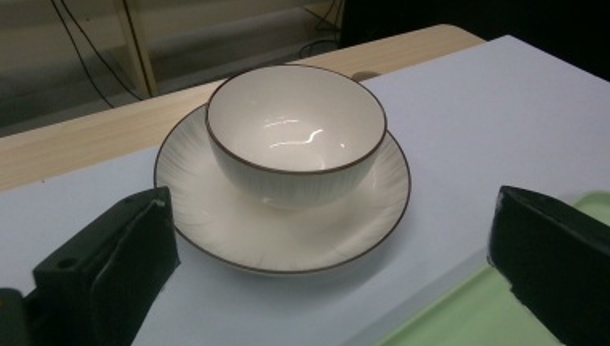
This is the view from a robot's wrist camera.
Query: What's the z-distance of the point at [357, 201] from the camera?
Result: 261 mm
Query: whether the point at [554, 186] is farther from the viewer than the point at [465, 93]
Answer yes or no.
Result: no
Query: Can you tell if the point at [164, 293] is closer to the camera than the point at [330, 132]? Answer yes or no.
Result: yes
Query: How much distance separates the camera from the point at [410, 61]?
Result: 474 mm
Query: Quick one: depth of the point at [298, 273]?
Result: 193 mm
